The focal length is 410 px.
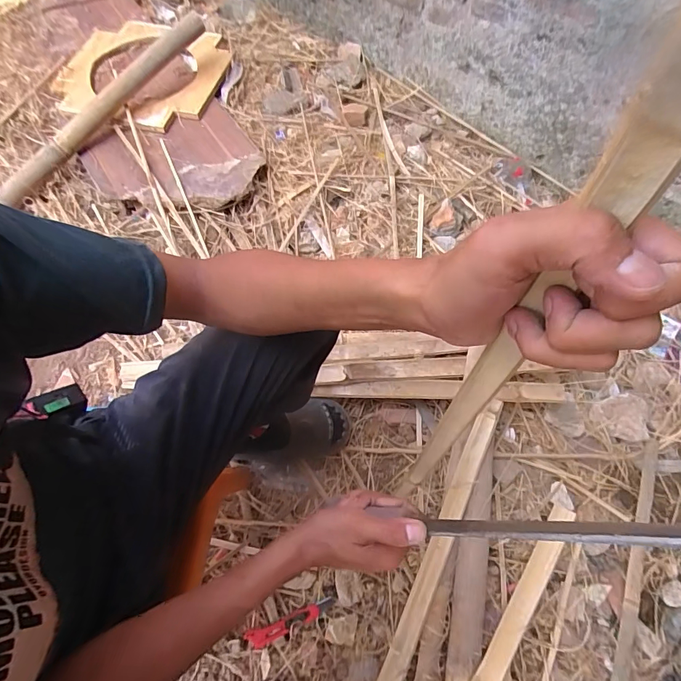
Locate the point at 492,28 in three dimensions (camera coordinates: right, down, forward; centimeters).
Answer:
(38.6, -79.1, 103.5)

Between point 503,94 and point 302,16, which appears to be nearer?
point 503,94

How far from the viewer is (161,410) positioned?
50.5 cm

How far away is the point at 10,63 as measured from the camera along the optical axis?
4.013ft

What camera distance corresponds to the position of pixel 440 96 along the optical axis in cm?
126.3

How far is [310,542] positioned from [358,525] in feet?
0.169

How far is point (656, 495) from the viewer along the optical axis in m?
0.876

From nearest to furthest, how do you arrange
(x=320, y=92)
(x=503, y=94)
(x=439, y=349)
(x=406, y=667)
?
(x=406, y=667) < (x=439, y=349) < (x=503, y=94) < (x=320, y=92)

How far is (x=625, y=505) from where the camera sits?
0.854m

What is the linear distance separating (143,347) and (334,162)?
2.335 ft

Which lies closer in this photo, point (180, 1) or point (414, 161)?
point (414, 161)

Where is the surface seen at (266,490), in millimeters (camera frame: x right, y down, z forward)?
(-156, 315, 858)

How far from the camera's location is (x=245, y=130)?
1180 mm

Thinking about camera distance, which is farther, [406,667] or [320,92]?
[320,92]

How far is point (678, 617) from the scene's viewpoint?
2.551 feet

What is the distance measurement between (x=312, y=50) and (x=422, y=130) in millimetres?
475

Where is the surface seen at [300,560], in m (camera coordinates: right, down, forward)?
(-0.038, 0.211, 0.391)

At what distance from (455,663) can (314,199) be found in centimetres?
104.9

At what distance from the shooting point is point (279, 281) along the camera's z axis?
326 mm

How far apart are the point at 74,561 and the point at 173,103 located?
3.853ft

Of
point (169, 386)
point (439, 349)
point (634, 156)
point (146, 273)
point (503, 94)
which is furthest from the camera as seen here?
point (503, 94)

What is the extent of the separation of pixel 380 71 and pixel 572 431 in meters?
1.221

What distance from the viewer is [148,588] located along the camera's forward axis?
0.473 metres
